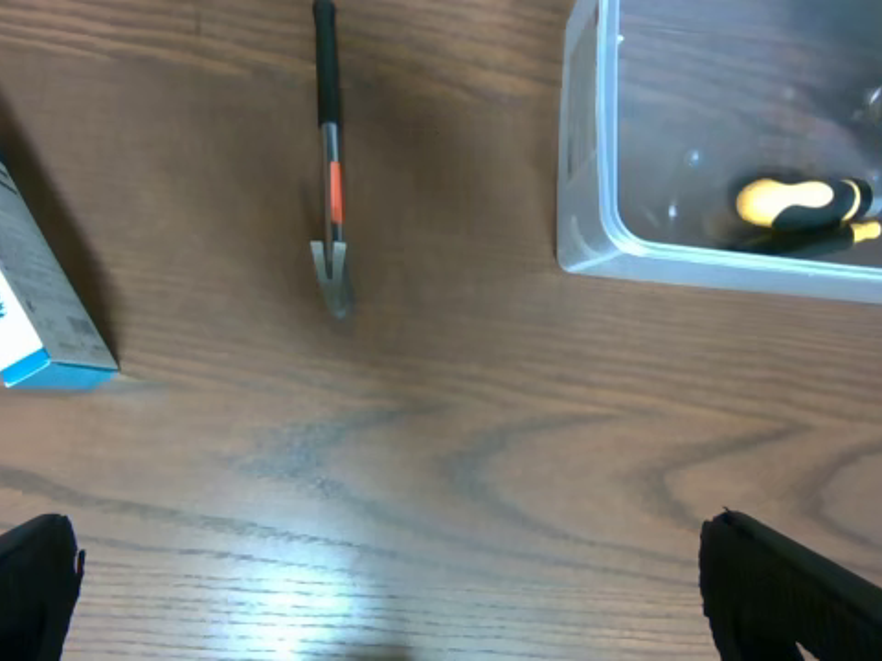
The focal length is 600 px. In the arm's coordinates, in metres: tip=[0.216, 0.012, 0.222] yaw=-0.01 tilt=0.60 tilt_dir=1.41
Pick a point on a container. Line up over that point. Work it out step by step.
Container: pixel (585, 184)
Spot straight below the gripper: (362, 452)
Gap right in the picture ~ 0.103 m
Gap up in the picture ~ 0.131 m
Picture right, in the arm's axes = (cos(yaw), sin(yaw)) = (cos(-0.01), sin(-0.01)) = (1.000, -0.010)
Picture up, in the arm's axes = (-sin(yaw), cos(yaw)) = (0.010, 1.000)
Move = gap right * picture right + gap up * picture up = 0.103 * (1.000, -0.010) + 0.131 * (0.010, 1.000) = (0.104, 0.130) m
Goal = tip + move = (0.216, 0.012) + (0.104, 0.130) = (0.320, 0.142) m
Distance to move = sqrt(0.104**2 + 0.130**2) = 0.166 m
Already lined up (within 0.02 m)? 0.166 >= 0.02, so no
